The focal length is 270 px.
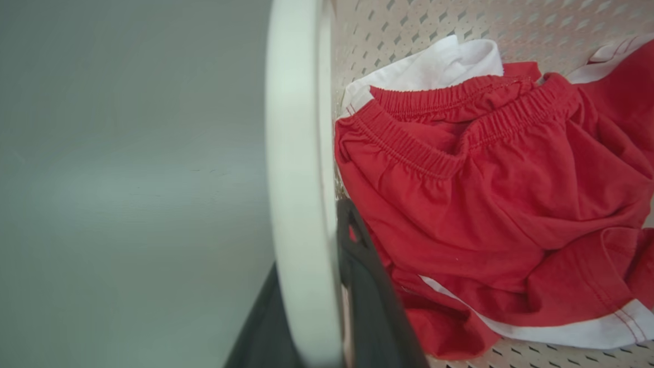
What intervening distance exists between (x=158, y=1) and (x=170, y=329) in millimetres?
409

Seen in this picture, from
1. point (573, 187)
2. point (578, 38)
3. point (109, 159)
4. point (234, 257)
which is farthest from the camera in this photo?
point (109, 159)

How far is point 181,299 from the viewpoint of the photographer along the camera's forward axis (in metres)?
0.318

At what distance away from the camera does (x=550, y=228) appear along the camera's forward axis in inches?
5.65

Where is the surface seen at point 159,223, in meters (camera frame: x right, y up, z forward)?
(-0.211, -0.050, 0.334)

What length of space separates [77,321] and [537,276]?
1.561 ft

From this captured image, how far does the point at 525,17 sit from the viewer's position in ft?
0.554

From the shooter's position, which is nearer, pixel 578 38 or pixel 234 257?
pixel 578 38

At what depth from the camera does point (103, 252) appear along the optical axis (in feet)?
1.082

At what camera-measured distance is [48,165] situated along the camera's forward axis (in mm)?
327

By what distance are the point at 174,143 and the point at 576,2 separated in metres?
0.395

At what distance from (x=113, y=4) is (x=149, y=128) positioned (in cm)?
16.6

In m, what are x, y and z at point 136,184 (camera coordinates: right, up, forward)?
(-0.241, 0.000, 0.338)

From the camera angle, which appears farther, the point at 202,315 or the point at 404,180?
the point at 202,315

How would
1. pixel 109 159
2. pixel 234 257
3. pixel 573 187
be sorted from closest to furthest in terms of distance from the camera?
pixel 573 187 < pixel 234 257 < pixel 109 159

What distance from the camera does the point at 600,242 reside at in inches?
5.51

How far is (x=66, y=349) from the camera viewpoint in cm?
29.5

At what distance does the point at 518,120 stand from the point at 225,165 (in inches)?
11.07

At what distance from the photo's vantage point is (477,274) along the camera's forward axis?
15.2 cm

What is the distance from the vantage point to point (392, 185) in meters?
0.148

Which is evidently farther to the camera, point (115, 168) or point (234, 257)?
point (115, 168)

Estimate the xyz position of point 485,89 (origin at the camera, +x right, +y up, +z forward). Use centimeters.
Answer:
(9.0, 5.3, 15.4)

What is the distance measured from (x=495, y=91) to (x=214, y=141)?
0.295 metres
